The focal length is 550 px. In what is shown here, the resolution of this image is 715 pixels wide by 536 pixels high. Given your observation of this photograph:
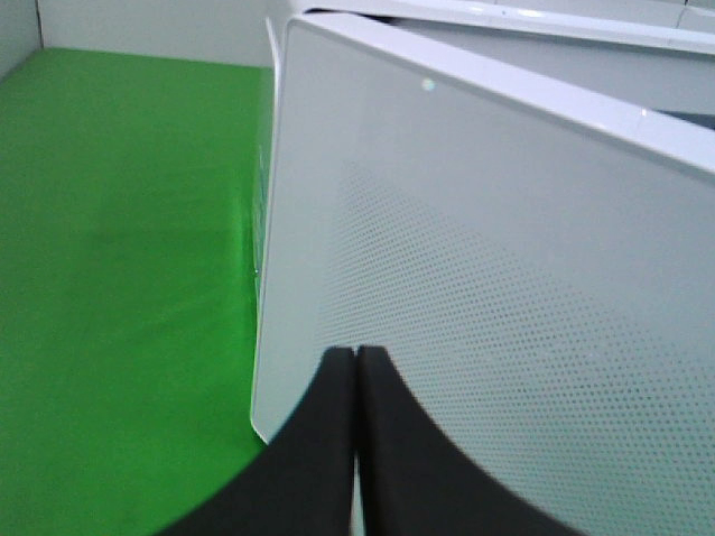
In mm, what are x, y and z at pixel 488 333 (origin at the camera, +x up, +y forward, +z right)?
(-22, 189, 44)

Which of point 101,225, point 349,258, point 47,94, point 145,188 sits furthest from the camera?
point 47,94

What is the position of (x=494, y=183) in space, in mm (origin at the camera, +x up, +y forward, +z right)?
(26, 170, 42)

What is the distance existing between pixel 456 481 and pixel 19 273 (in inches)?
20.03

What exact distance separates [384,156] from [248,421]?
0.803 ft

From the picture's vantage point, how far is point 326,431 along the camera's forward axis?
85 millimetres

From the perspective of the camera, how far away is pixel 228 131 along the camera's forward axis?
0.79 meters

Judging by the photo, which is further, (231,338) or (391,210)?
(231,338)

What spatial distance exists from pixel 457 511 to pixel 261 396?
0.27m

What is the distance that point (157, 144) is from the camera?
72.4 centimetres

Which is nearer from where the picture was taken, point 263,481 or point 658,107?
point 263,481

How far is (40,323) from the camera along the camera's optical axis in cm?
43.1

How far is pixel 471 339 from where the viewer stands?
195 mm

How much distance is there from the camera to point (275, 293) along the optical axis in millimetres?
278

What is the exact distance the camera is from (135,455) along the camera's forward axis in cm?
34.6

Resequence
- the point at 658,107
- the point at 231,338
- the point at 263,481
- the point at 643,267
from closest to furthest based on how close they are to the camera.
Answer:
the point at 263,481 < the point at 643,267 < the point at 658,107 < the point at 231,338

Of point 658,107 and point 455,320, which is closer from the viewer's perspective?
point 455,320

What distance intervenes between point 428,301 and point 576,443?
6.6 cm

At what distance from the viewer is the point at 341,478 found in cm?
7.3

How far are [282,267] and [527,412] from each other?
0.428 feet

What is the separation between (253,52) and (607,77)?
79.8 cm

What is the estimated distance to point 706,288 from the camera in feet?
0.45

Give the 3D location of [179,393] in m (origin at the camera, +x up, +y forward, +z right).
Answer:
(-0.087, 0.390, -0.123)
